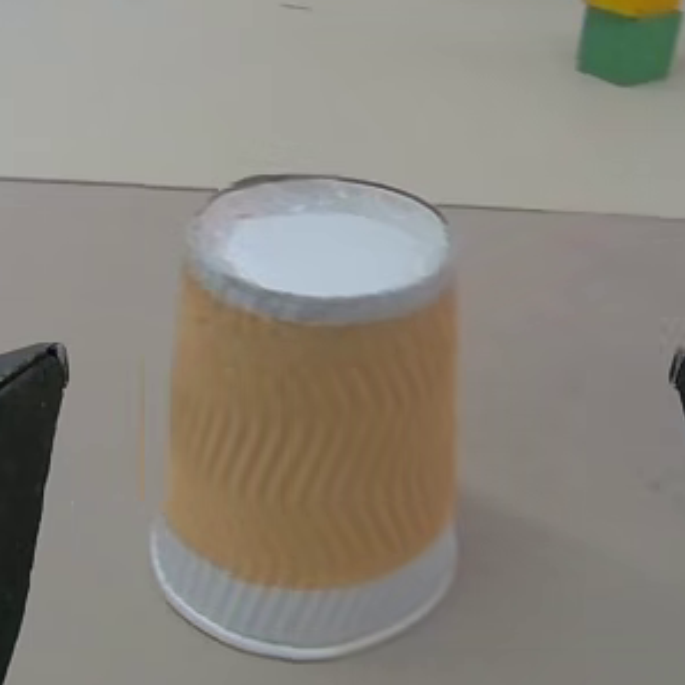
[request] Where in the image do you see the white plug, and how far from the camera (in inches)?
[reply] I don't see any white plug in this image.
